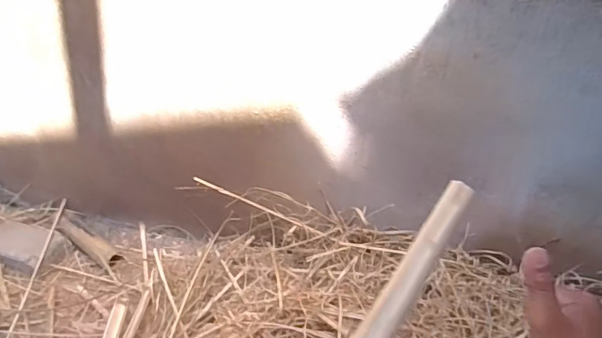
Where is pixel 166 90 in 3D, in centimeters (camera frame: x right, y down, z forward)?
(-28.0, -16.4, 93.7)

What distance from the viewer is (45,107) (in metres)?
1.369

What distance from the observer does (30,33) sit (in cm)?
128.3

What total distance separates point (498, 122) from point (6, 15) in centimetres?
127.2

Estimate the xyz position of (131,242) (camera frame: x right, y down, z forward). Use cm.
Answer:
(-45.1, 19.6, 120.0)

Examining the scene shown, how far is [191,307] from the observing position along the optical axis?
0.989 metres

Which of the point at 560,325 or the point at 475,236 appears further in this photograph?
the point at 475,236

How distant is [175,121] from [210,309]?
40.5cm

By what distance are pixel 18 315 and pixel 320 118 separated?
81.3 centimetres

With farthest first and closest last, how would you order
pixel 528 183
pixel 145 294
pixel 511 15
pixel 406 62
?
pixel 145 294
pixel 528 183
pixel 406 62
pixel 511 15

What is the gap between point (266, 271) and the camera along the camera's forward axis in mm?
1028

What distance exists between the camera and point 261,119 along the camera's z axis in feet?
2.994

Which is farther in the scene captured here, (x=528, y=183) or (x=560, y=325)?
(x=528, y=183)

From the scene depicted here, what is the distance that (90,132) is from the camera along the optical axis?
3.443 ft

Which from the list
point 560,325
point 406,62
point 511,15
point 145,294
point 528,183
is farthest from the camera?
point 145,294

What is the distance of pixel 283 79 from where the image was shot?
2.793 ft

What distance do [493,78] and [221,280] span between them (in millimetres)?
686

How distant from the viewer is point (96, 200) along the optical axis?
1.242m

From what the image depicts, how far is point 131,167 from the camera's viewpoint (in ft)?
3.573

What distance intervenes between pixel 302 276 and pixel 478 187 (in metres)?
0.417

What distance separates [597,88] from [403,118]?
11.76 inches

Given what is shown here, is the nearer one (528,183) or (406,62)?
(406,62)

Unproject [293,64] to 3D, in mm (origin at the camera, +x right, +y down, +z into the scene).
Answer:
(-14, -190, 824)
